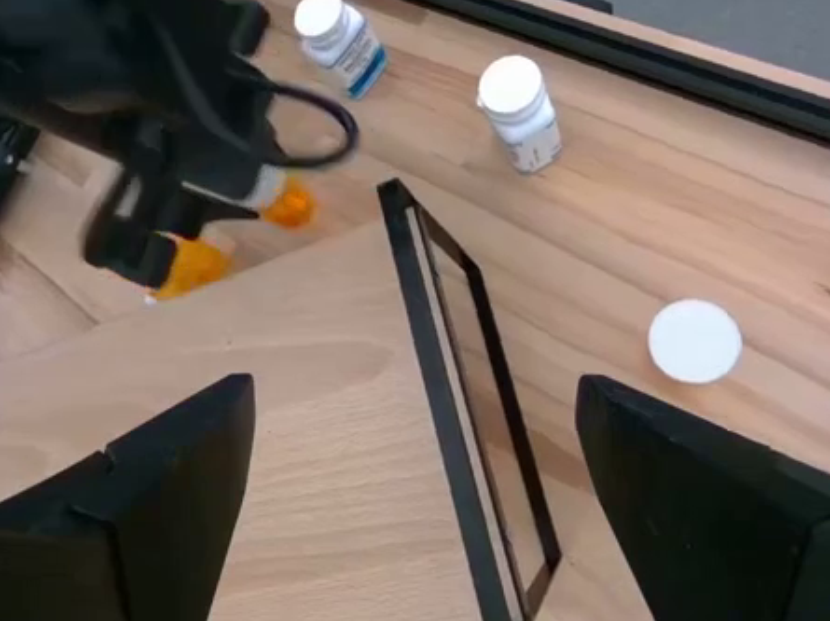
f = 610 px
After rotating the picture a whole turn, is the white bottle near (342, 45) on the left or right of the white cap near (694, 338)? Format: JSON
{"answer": "left"}
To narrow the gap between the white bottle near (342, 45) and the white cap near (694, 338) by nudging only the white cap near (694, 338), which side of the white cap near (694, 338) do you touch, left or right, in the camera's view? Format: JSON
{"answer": "right"}
